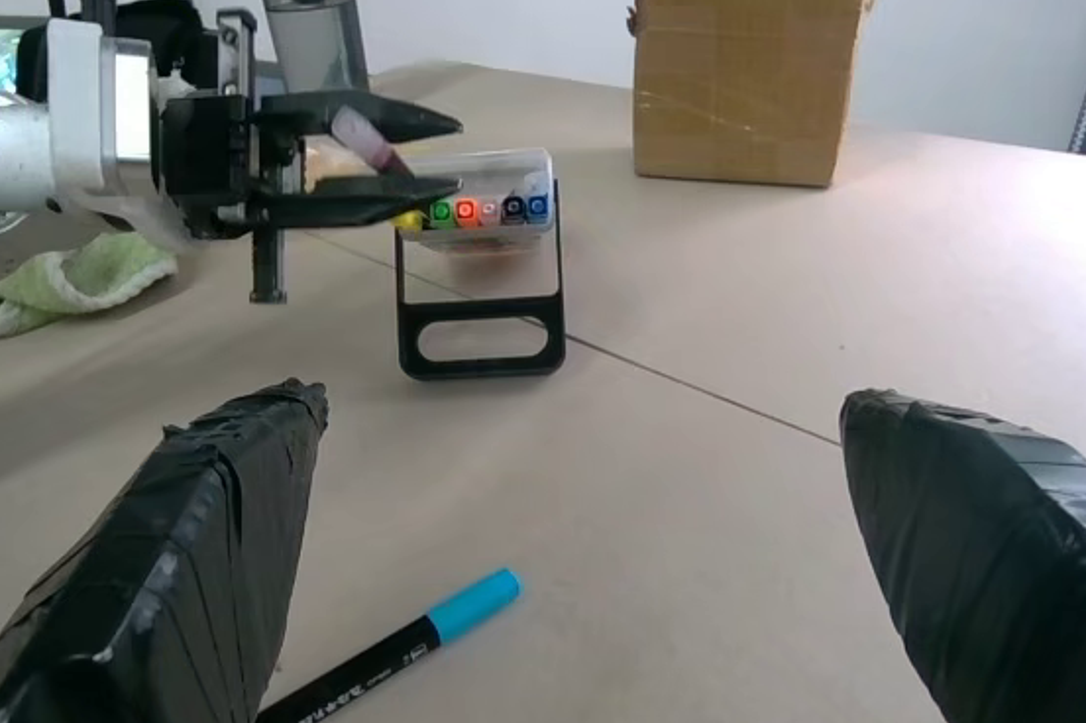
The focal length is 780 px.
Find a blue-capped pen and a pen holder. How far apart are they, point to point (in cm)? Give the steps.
Blue-capped pen: at (484, 598), depth ≈ 25.5 cm
Pen holder: at (480, 278), depth ≈ 44.7 cm
Gap across the image ≈ 12.4 cm
Depth gap = 44.7 - 25.5 = 19.2 cm
Total distance = √(gap across the image² + depth gap²) = √(12.4² + 19.2²) = 22.9 cm
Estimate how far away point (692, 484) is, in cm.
29.8
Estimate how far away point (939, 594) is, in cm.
7.7
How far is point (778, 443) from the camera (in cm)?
31.4
